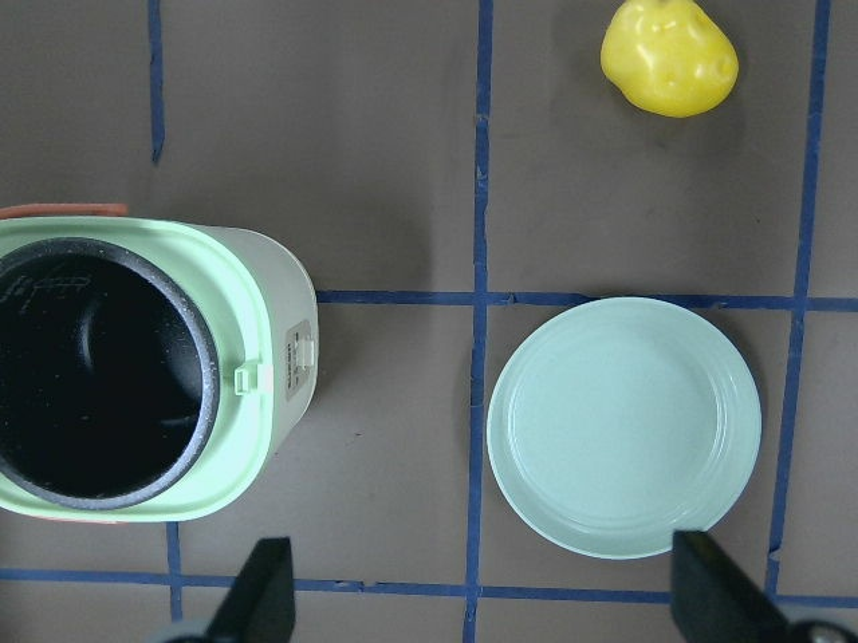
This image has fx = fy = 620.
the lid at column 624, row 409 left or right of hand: right
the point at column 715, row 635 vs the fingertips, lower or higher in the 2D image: lower
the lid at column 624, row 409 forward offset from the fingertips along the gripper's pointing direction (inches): 12
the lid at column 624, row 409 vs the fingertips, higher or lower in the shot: higher
